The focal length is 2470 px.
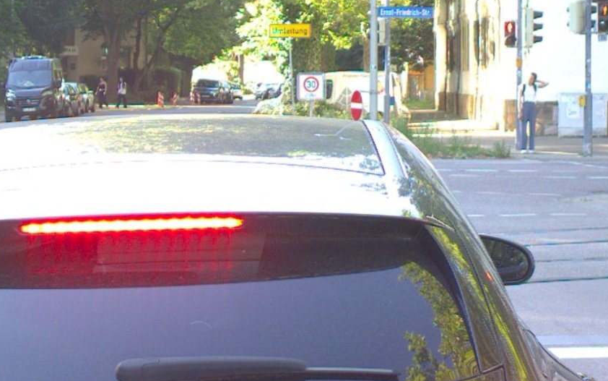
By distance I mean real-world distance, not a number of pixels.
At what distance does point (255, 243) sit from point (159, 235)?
0.52 feet

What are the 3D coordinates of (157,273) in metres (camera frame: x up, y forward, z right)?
(-0.14, 4.16, -0.25)

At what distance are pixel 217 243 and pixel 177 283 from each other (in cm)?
11

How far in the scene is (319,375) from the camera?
12.6ft

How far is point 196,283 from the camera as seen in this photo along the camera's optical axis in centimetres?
412

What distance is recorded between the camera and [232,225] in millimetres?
4171

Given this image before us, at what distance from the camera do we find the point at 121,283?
13.2 ft

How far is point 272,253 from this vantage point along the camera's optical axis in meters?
4.06

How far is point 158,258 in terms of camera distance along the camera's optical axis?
410cm

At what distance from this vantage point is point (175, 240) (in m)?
4.09

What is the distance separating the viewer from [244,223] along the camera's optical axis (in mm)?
4224

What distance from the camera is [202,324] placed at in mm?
3931

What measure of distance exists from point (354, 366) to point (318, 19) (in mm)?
63632

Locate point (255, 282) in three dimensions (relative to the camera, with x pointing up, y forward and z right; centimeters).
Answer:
(-15, 407, -8)

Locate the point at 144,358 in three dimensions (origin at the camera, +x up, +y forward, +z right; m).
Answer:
(-0.26, 3.88, -0.25)
